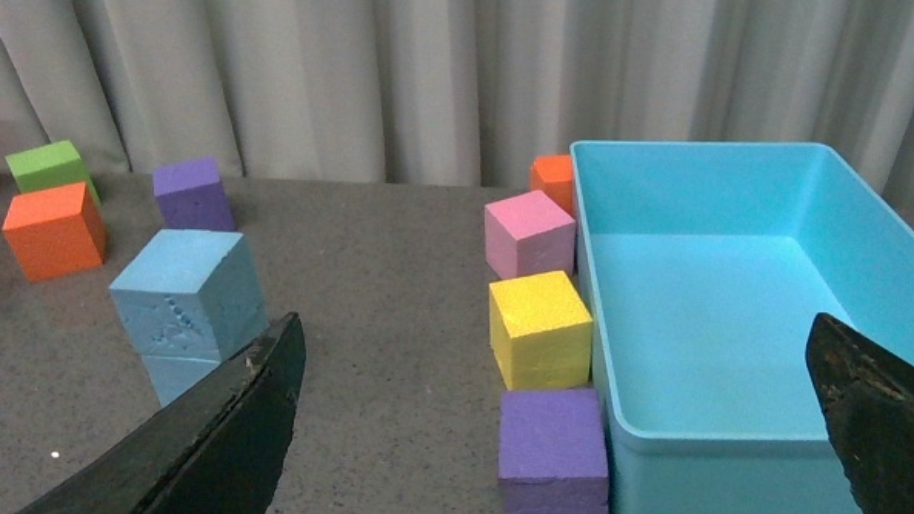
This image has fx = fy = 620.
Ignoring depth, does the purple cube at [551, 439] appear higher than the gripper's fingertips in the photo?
no
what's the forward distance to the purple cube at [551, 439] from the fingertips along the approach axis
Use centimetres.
14.7 centimetres
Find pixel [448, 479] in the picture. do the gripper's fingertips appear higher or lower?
higher
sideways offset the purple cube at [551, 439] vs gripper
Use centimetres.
2.3 centimetres to the right
